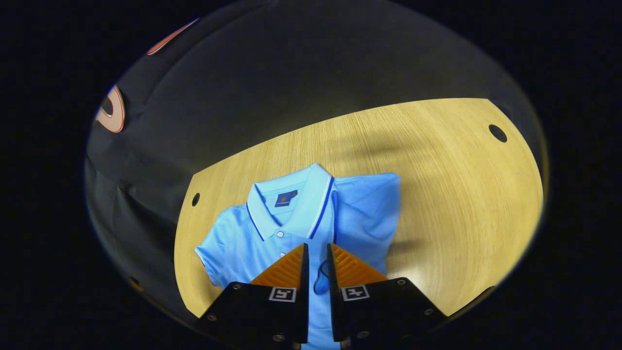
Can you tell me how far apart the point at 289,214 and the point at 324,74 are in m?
0.25

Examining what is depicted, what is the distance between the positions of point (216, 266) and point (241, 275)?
80 mm

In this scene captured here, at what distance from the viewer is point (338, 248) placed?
0.13 meters

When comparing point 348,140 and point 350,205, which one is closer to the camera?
point 350,205

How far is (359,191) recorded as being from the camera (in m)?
0.19

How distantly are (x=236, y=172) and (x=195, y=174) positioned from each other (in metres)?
0.31

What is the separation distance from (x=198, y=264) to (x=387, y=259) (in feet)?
1.31

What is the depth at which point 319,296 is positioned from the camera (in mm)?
134

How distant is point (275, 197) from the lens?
0.25 metres

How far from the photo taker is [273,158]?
0.32 meters

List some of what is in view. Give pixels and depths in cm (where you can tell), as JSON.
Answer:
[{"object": "light blue polo shirt", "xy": [252, 233], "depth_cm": 22.9}, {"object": "dark neck label", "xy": [285, 198], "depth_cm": 24.3}, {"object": "wooden table", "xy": [452, 184]}, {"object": "light-blue polo shirt", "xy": [272, 233], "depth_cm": 21.5}]

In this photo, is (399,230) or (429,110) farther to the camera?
(429,110)

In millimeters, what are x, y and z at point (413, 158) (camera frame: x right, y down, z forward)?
(145, -34, 187)

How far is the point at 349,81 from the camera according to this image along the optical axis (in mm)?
201

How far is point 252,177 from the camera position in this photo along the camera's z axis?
1.037 ft

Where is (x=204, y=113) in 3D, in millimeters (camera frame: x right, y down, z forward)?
(-208, -144, 224)

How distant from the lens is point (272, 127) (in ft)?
1.02

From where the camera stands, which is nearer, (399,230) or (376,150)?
(399,230)
